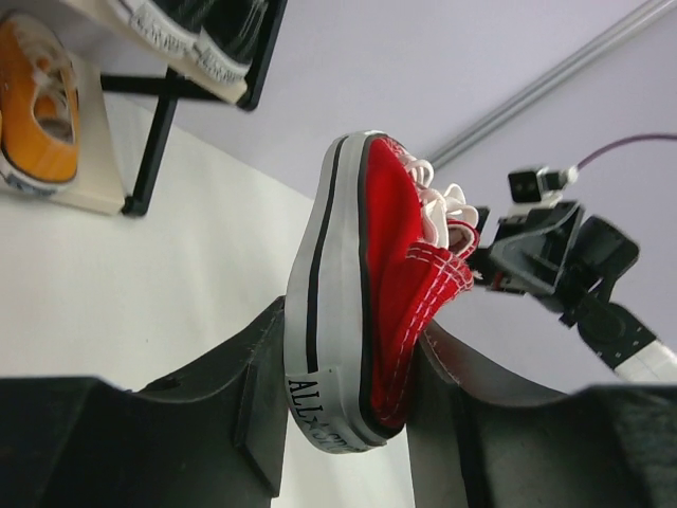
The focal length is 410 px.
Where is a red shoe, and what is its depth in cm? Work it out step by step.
Location: (386, 243)
Opposite edges: (291, 274), (433, 315)
Apparent size = √((433 − 291)² + (315 − 274)²) = 148 px
Actual size ≈ 4.5 cm
Distance from the camera = focal length × actual size ÷ apparent size = 410 × 4.5 ÷ 148 = 12.5 cm
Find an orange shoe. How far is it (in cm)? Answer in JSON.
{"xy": [38, 94], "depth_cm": 38.1}
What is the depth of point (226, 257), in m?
0.620
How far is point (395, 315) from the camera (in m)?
0.113
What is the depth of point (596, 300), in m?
0.448
